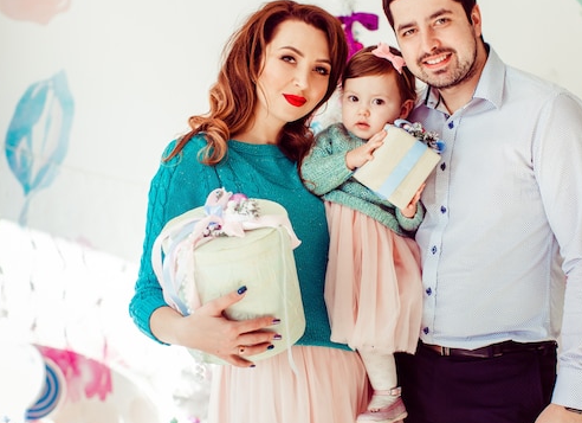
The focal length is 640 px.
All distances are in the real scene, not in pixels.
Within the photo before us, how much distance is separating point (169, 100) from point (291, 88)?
1.12 m

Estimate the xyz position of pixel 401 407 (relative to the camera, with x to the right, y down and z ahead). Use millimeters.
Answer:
(289, 509, 1669)

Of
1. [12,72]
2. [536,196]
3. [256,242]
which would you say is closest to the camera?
[256,242]

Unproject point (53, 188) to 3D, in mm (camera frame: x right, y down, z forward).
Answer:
(-997, -95, 2701)

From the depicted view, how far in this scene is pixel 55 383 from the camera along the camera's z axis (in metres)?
2.75

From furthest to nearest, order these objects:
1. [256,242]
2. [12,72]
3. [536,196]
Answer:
[12,72] → [536,196] → [256,242]

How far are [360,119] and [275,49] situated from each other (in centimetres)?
30

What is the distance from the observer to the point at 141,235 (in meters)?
2.75

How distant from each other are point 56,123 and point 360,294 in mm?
1675

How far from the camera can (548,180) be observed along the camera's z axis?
1.50m

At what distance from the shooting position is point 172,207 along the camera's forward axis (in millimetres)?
1638

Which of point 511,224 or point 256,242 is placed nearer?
point 256,242

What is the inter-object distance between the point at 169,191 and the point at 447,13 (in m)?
0.84

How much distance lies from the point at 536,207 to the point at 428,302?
0.36 m

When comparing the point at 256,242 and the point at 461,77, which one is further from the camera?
the point at 461,77

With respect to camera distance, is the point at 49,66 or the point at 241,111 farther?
the point at 49,66

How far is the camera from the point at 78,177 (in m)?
2.71

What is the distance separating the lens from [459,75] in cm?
162

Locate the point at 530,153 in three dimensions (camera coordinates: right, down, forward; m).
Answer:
(0.59, -0.14, 1.55)

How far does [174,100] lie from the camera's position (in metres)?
2.72

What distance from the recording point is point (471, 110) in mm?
1658

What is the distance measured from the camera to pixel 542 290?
5.27 feet

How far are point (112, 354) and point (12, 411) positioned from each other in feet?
1.42
